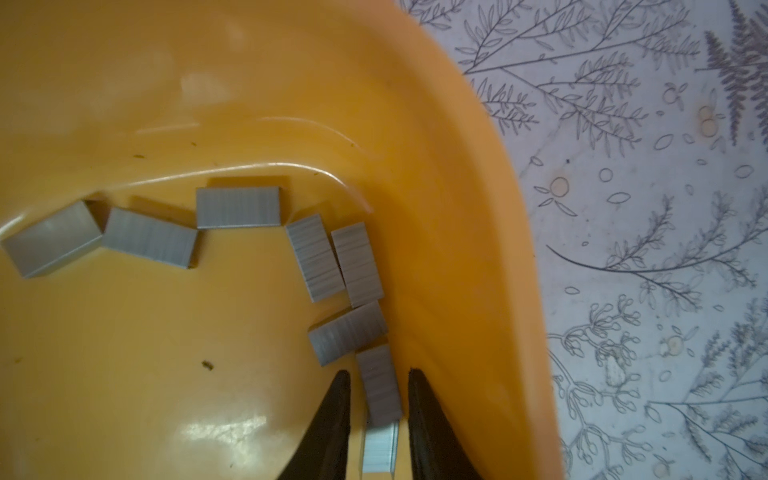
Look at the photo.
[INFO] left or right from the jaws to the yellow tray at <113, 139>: left
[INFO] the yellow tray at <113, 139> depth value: 8.1 centimeters
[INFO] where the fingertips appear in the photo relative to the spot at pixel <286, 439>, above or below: above
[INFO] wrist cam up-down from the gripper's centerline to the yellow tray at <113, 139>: up 7.5 centimeters
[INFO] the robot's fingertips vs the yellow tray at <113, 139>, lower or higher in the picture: lower
